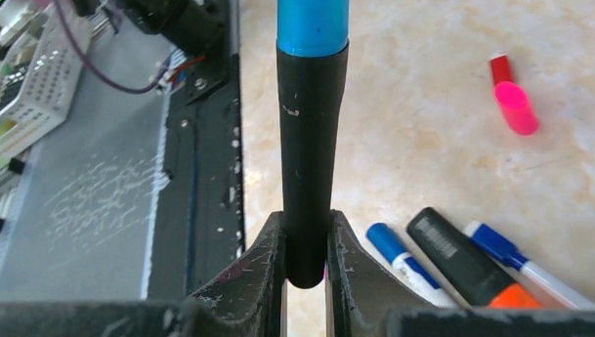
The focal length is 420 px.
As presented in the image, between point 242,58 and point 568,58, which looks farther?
point 242,58

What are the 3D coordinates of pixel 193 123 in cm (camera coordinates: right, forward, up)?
(-12.2, 50.8, 5.3)

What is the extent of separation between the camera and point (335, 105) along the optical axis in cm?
9.8

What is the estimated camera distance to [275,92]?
45.0 cm

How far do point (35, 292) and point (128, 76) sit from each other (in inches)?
13.50

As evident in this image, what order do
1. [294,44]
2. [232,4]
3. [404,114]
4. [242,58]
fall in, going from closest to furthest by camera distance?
[294,44] → [404,114] → [242,58] → [232,4]

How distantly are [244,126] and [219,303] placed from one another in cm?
38.8

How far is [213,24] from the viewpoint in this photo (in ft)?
1.796

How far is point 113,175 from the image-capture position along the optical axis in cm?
57.0

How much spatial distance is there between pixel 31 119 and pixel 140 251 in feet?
1.516

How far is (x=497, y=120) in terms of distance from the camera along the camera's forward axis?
0.280 metres

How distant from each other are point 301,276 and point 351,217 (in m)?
0.191

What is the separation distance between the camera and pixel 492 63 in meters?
0.287

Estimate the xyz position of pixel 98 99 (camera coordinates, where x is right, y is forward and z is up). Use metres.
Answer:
(-0.338, 0.733, 0.118)

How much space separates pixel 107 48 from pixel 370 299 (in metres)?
0.872

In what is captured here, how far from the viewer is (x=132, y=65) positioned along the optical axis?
0.708 metres

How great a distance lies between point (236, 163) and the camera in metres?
0.430

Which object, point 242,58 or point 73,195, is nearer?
point 242,58

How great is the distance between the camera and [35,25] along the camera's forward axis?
3.074ft

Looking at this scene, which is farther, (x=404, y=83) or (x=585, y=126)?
(x=404, y=83)

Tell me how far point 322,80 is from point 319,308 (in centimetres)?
24.2

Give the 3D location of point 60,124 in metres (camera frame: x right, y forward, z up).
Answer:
(-0.427, 0.781, 0.079)

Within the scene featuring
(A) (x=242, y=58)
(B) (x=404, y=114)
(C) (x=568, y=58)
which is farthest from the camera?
(A) (x=242, y=58)
